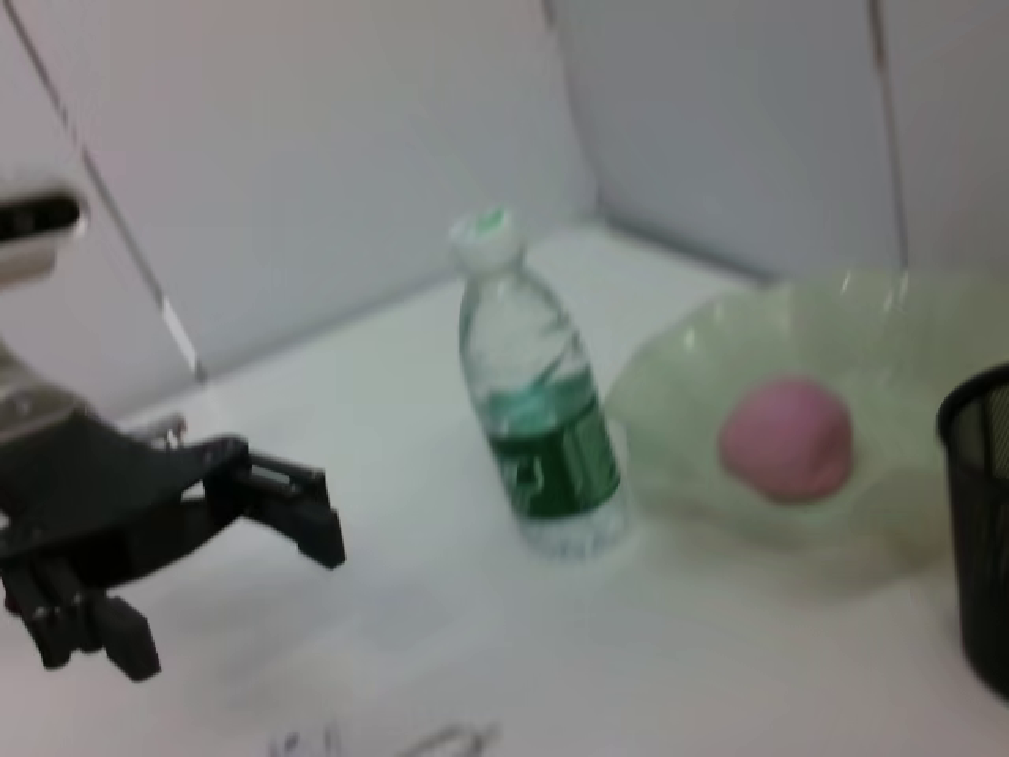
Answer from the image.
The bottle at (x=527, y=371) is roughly 2.2 inches across.
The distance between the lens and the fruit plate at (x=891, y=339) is 20.9 inches.
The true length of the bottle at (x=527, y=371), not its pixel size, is 6.8 inches.
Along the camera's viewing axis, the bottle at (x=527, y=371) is 17.0 inches out.
